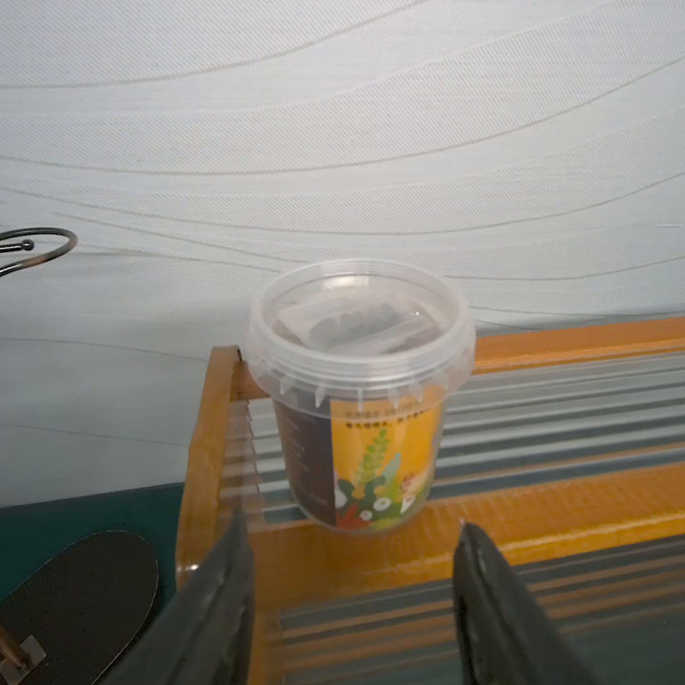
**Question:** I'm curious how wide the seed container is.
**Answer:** 5.6 cm

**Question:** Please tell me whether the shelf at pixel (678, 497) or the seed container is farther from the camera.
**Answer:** the shelf

